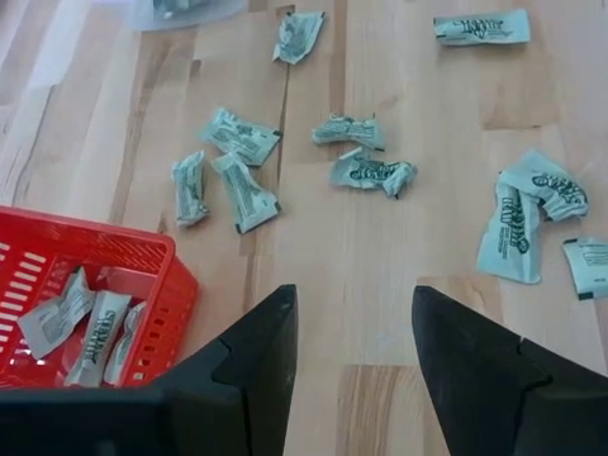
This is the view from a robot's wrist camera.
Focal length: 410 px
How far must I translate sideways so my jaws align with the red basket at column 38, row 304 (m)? Taken left-right from the claw, the red basket at column 38, row 304 is located 0.204 m left.
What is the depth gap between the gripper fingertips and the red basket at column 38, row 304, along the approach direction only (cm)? Along where the gripper points, the separation between its tips and the red basket at column 38, row 304 is 14.9 cm.
